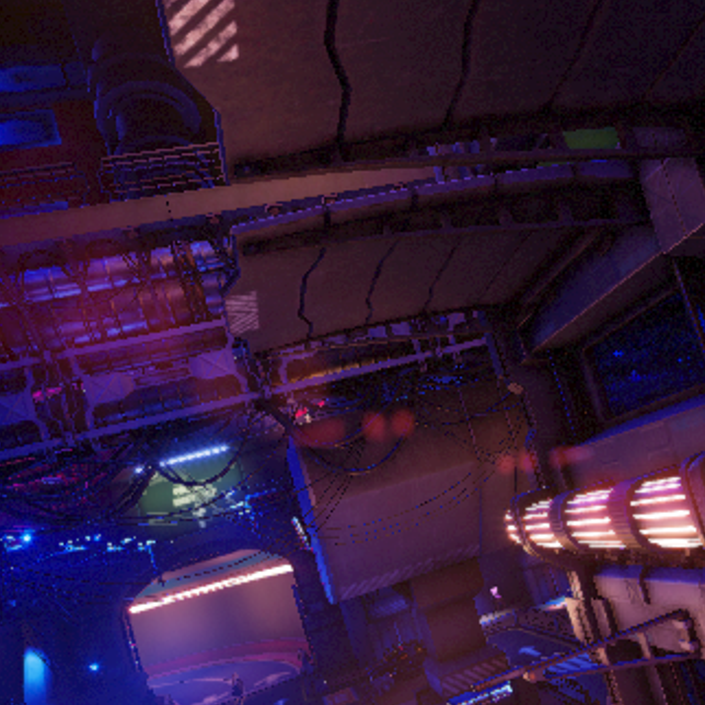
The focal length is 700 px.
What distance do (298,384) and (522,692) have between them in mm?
14569

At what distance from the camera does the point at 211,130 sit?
257 ft

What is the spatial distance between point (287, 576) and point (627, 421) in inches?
2371

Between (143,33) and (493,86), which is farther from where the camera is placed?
(143,33)

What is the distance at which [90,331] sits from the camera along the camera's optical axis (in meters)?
20.4

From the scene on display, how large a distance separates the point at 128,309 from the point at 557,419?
13.2 metres

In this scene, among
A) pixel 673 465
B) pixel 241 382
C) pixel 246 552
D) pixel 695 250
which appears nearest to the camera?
pixel 695 250

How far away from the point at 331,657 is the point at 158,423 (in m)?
37.0

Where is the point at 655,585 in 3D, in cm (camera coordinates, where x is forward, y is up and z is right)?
(853, -311, 405)

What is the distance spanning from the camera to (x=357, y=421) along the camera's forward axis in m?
23.4

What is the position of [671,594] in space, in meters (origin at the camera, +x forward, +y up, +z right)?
(8.19, -3.12, 4.11)

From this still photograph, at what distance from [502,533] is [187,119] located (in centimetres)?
4699

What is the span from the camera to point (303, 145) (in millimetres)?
5431

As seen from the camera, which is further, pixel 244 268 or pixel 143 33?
pixel 143 33

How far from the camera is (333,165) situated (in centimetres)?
550

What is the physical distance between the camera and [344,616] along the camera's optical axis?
49313 mm

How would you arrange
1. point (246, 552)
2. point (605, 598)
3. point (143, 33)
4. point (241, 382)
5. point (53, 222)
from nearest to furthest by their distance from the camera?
point (605, 598) → point (53, 222) → point (241, 382) → point (143, 33) → point (246, 552)

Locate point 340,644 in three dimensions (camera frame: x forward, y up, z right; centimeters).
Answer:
(5080, -2203, -76)

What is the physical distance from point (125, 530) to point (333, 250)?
49.5m

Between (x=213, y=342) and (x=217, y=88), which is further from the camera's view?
(x=213, y=342)

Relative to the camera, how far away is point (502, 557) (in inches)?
2170

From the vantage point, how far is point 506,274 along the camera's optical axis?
9.55 metres

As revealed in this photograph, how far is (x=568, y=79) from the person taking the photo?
541cm
